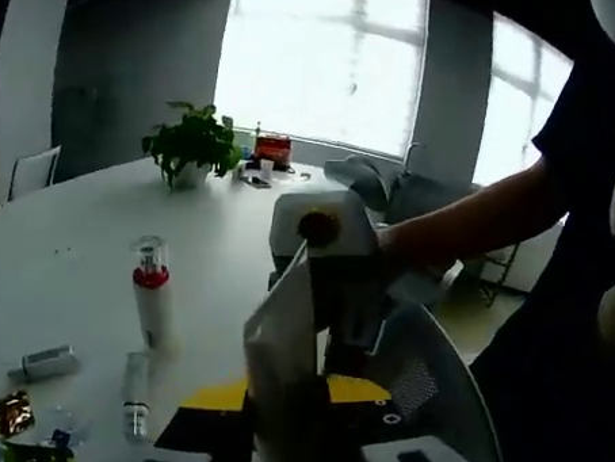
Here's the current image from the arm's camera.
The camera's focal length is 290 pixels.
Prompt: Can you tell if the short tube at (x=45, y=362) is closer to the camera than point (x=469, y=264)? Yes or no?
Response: yes

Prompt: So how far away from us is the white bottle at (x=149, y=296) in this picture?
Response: 0.29m

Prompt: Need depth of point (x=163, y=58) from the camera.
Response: 2.19m

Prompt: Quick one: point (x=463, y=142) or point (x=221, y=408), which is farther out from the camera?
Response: point (x=463, y=142)

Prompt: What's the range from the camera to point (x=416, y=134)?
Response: 2.25m

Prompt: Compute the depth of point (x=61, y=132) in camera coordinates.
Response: 2.41m

